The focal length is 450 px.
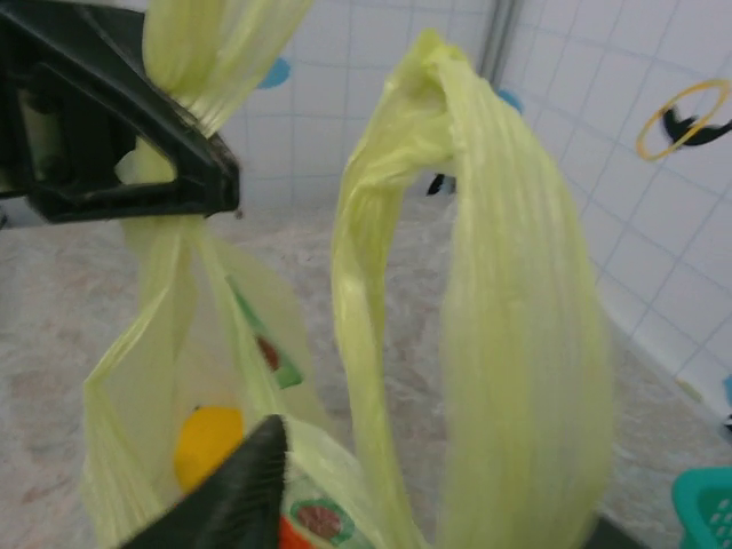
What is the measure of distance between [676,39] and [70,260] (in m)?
0.745

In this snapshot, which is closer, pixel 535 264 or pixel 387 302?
pixel 535 264

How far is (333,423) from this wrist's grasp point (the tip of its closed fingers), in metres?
0.329

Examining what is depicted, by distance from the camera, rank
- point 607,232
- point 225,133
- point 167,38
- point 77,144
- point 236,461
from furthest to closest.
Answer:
point 225,133
point 607,232
point 77,144
point 167,38
point 236,461

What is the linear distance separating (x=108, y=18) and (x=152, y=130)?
0.044 meters

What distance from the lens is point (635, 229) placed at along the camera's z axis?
1.832 ft

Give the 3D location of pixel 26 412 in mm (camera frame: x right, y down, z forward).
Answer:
(-294, 117, 379)

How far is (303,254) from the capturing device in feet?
2.009

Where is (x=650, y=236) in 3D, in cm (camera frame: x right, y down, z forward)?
(34.1, -4.7, 54.0)

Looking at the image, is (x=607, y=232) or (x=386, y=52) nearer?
(x=607, y=232)

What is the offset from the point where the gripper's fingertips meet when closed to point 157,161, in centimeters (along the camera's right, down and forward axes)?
(-6.4, -6.8, 3.5)

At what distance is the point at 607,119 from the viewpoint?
0.573m

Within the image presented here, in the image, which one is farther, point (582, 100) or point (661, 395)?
point (582, 100)

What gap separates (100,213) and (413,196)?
0.747m

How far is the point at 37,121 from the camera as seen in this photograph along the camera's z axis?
134 millimetres

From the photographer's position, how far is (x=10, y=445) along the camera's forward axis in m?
0.355

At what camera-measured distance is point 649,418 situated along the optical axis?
455 mm

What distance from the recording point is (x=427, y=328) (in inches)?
20.58

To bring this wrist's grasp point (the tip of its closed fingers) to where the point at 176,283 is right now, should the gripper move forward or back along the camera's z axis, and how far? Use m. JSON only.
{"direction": "forward", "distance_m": 0.047}

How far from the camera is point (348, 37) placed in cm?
64.6

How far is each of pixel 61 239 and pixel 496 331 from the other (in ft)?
2.140

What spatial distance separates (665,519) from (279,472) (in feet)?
1.390

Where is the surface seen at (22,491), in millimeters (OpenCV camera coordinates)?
(-258, 160, 328)

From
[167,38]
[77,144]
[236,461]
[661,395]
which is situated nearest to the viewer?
[236,461]

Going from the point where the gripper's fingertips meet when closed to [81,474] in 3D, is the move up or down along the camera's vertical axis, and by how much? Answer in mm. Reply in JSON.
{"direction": "down", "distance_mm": 120}

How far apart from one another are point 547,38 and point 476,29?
0.387ft

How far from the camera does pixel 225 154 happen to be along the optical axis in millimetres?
117
